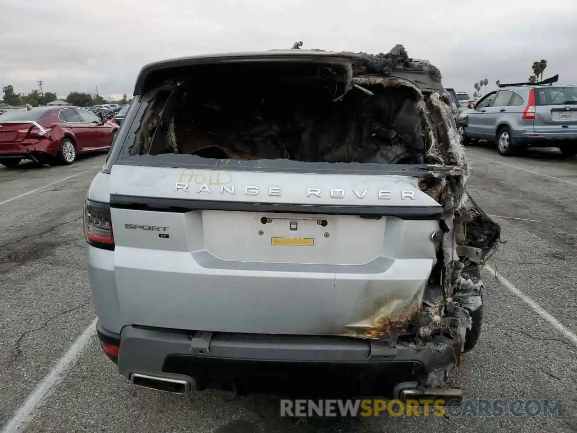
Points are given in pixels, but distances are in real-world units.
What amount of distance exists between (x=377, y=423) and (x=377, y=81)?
1894mm

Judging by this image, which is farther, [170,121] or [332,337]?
[170,121]

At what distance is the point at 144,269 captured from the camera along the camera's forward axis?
189cm

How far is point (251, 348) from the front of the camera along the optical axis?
73.7 inches

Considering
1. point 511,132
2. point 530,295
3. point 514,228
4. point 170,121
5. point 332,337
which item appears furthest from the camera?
point 511,132

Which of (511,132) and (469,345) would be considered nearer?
(469,345)

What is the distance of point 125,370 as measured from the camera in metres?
2.00

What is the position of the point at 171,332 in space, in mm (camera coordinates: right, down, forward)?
(-543, 534, 1963)

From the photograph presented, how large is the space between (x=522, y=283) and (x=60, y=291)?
14.2 ft

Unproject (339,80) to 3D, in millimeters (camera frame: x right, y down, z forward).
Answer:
(270, -714, 2240)

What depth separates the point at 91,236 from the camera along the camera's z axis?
6.68 feet

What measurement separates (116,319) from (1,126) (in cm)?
1127

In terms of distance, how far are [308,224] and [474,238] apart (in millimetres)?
1227

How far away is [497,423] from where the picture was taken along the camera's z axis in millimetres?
2357

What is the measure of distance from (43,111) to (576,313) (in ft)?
41.9

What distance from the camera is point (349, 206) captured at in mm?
1827

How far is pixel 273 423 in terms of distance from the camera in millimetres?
2352

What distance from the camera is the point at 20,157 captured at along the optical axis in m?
11.2

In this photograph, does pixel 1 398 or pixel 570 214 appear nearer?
pixel 1 398

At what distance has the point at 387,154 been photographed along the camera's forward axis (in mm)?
3121

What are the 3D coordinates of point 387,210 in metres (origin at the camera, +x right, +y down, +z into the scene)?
(0.43, -0.02, 1.83)

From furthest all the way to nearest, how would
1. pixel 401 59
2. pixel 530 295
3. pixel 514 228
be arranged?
1. pixel 514 228
2. pixel 530 295
3. pixel 401 59

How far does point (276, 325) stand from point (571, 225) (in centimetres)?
539
